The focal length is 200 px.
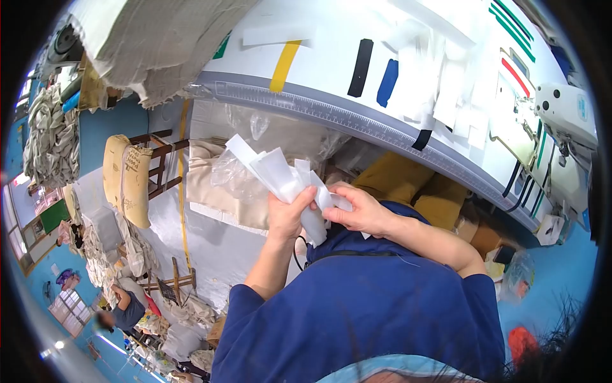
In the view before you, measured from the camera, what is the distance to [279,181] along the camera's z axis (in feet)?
0.87

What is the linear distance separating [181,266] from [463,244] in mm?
1906

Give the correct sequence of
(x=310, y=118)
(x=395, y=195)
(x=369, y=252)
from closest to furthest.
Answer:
(x=310, y=118) → (x=369, y=252) → (x=395, y=195)

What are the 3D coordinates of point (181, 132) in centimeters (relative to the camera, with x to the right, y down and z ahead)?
(-76.4, -38.7, 99.6)

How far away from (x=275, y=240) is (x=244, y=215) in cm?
32.0

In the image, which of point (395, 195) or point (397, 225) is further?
point (395, 195)

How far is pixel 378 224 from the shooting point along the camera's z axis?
27.8 centimetres

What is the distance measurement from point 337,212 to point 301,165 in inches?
3.45

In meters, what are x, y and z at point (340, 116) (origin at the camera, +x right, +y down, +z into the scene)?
(0.047, -0.102, 0.237)

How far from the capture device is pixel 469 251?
0.809ft

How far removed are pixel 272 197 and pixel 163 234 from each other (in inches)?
60.35

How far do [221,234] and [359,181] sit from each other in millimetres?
1110

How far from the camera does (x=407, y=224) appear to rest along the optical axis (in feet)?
0.91

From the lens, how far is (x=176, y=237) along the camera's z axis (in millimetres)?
1275

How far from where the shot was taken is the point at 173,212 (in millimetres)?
1191

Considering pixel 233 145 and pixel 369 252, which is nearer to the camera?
pixel 233 145

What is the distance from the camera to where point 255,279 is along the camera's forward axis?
35.7cm

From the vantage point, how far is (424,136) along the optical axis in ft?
0.73

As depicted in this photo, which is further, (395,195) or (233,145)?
(395,195)

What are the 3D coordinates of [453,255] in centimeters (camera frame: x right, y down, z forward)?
(25.5, 10.3, 25.5)

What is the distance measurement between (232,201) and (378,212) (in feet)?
1.68

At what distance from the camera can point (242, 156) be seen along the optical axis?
0.27m

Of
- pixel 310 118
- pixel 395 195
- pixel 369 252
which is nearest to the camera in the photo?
pixel 310 118
